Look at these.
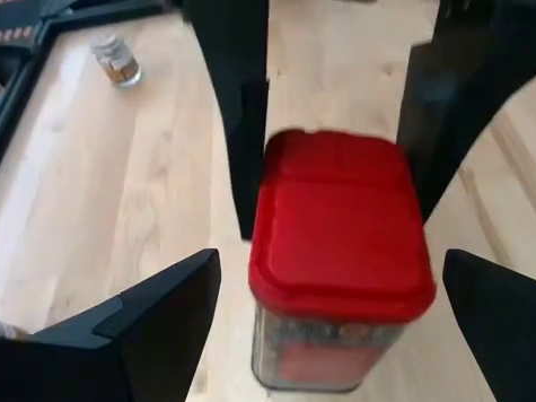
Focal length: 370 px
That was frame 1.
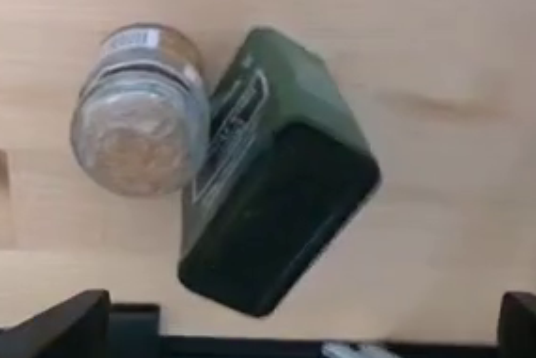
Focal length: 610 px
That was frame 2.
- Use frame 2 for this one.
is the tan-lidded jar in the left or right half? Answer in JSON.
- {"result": "left"}
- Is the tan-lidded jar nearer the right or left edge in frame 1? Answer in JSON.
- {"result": "left"}
